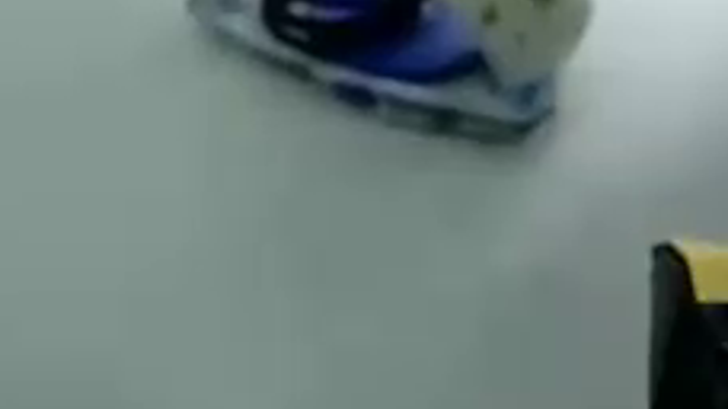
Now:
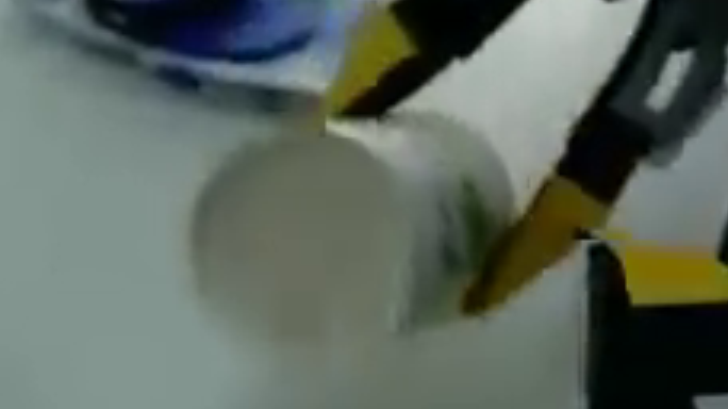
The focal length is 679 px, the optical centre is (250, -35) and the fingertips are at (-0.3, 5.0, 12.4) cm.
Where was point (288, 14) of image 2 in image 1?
[463, 36]
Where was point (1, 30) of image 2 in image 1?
[182, 42]
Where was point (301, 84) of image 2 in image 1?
[476, 106]
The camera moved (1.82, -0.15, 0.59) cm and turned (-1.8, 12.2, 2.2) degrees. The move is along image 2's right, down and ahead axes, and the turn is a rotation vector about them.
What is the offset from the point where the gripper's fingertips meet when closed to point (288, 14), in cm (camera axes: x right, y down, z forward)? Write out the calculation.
Match in image 1: (463, 36)
Lens distortion: too large to triangulate
Estimated depth: about 38.6 cm
Right of the camera = (x - centre x) * depth / focal length = (288 - 250) * 38.6 / 679 = 2.2 cm
Down from the camera = (y - centre y) * depth / focal length = (14 - (-35)) * 38.6 / 679 = 2.8 cm
From the fingertips = (right, down, depth) - fingertips = (2.2, 2.8, 38.6) - (-0.3, 5.0, 12.4) = (2.5, -2.2, 26.2) cm
Between the fingers? no
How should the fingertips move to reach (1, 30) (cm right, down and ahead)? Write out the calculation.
Match in image 1: (182, 42)
Lens distortion: too large to triangulate
Estimated depth: about 35.6 cm
Right of the camera: about -13.8 cm
Down from the camera: about 3.6 cm
From the fingertips = (right, down, depth) - fingertips = (-13.8, 3.6, 35.6) - (-0.3, 5.0, 12.4) = (-13.5, -1.4, 23.2) cm
Between the fingers? no
